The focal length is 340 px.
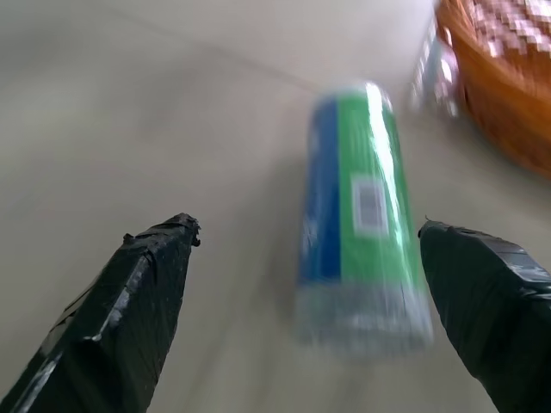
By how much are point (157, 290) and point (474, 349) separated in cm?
7.2

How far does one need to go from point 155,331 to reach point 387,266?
94 millimetres

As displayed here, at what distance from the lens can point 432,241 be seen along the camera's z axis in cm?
9.3

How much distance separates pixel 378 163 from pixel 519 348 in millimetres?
113

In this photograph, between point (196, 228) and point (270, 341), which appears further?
point (270, 341)

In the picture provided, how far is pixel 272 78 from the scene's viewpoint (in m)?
0.295

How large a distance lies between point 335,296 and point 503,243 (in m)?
0.070

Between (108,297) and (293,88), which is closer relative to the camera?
(108,297)

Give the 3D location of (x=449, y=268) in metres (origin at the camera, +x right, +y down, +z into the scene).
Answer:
(0.045, 0.015, 0.084)

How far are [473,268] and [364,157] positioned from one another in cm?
10.1

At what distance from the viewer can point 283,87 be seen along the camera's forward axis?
288 millimetres

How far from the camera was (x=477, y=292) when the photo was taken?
0.239 ft

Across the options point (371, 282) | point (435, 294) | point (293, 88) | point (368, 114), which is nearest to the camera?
point (435, 294)

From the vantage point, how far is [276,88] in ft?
0.942

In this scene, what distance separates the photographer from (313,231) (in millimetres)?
154

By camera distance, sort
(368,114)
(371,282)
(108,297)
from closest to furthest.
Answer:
(108,297) < (371,282) < (368,114)

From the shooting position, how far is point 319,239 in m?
0.149

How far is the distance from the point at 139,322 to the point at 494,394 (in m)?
0.074

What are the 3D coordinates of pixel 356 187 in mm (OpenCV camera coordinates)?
(39, -9, 156)

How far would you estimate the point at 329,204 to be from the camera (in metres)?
0.157

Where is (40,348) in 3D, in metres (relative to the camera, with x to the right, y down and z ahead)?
(-0.038, 0.024, 0.056)

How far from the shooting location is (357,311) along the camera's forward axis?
0.417ft

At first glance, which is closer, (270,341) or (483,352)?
(483,352)
